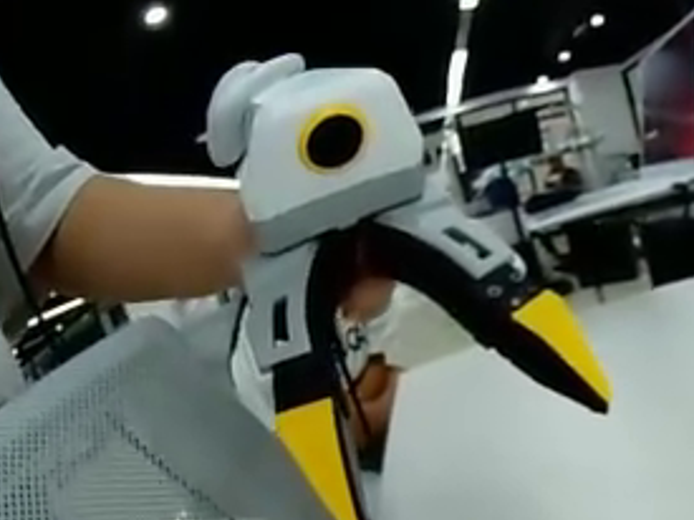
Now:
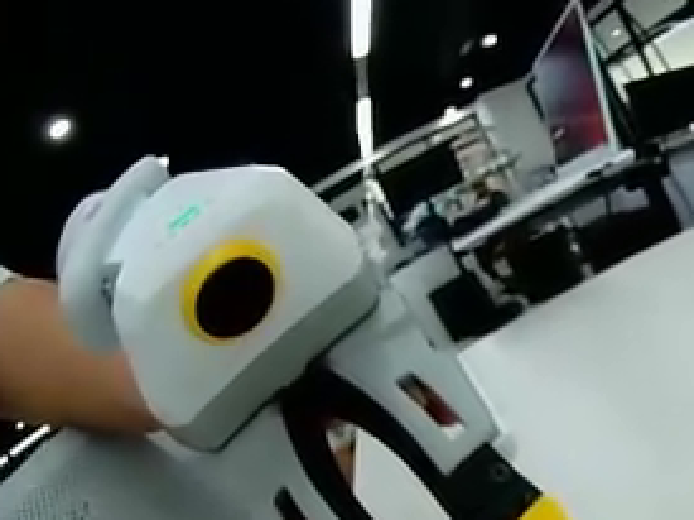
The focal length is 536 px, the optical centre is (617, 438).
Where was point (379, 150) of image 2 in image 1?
[465, 102]
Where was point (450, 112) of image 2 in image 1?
[542, 80]
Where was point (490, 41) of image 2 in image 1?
[597, 21]
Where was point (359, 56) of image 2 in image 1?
[466, 8]
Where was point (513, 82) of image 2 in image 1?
[611, 65]
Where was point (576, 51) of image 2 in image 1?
[687, 57]
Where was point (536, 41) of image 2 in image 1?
[645, 34]
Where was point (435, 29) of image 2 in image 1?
[551, 3]
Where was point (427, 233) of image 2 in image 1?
[495, 195]
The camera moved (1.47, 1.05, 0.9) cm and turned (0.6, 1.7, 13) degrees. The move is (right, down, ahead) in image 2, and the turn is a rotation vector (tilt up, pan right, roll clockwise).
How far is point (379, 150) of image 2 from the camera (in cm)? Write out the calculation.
Match in image 1: (465, 102)
Lens distortion: too large to triangulate
Estimated depth ~ 402.3 cm
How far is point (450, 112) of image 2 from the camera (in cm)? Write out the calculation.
Match in image 1: (542, 80)
Lens distortion: too large to triangulate
Estimated depth ~ 409.6 cm
